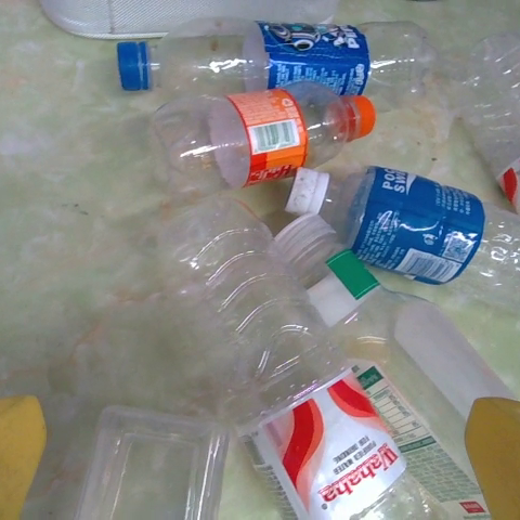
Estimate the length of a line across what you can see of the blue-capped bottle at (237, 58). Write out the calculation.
Real span ≈ 22.9 cm
Endpoints: (118, 56), (431, 62)
Span in the image = √((431 − 118)² + (62 − 56)²) = 313 px
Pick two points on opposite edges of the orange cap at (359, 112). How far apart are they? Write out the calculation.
Real span ≈ 2.7 cm
Endpoints: (357, 96), (362, 136)
Span in the image = √((362 − 357)² + (136 − 96)²) = 40 px
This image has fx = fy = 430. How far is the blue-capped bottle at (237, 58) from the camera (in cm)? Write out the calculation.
Distance = focal length × real span / span in the image = 430 × 22.9 / 313 = 31.5 cm
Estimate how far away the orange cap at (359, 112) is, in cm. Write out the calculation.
Distance = focal length × real span / span in the image = 430 × 2.7 / 40 = 29.0 cm
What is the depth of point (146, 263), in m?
0.261
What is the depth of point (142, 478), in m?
0.214
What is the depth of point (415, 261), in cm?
25.2
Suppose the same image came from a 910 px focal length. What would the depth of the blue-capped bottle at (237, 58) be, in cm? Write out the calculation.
Distance = focal length × real span / span in the image = 910 × 22.9 / 313 = 66.6 cm
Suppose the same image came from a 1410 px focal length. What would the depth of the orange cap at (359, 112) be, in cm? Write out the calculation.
Distance = focal length × real span / span in the image = 1410 × 2.7 / 40 = 95.2 cm
